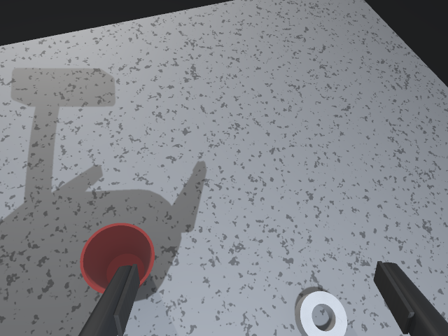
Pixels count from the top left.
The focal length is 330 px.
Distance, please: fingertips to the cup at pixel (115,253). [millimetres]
Approx. 330 mm

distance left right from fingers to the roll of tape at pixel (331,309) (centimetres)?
12.5 cm to the right

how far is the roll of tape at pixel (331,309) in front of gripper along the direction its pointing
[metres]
Approx. 0.210 m

